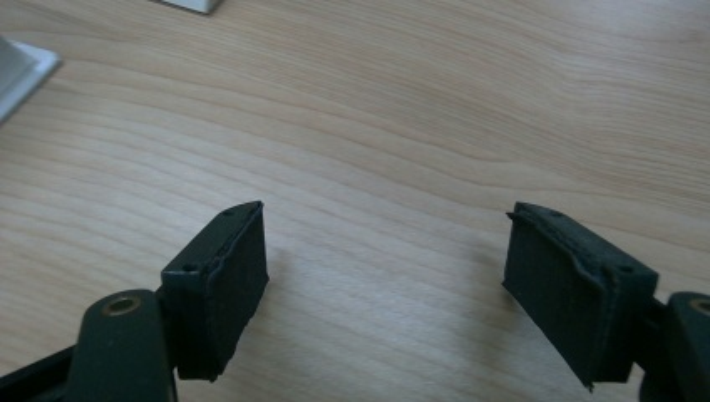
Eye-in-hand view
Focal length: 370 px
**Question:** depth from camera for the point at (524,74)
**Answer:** 14.5cm

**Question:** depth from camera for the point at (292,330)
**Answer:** 10.5cm

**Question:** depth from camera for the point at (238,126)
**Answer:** 13.5cm

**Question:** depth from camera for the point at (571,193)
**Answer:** 12.3cm

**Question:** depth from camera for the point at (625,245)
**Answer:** 11.6cm

